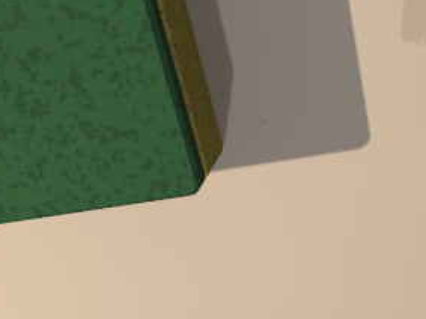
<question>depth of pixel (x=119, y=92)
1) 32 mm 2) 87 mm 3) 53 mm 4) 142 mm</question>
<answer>4</answer>
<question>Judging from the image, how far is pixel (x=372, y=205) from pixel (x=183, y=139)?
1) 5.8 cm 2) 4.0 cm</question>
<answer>1</answer>
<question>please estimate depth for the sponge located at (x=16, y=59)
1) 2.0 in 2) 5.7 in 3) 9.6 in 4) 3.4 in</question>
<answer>2</answer>
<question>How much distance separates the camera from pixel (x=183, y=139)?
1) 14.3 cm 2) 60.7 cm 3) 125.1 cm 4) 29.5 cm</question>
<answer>1</answer>
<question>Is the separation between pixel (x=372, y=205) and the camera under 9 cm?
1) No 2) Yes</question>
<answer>1</answer>
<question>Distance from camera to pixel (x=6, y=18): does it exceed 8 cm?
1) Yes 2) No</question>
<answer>1</answer>
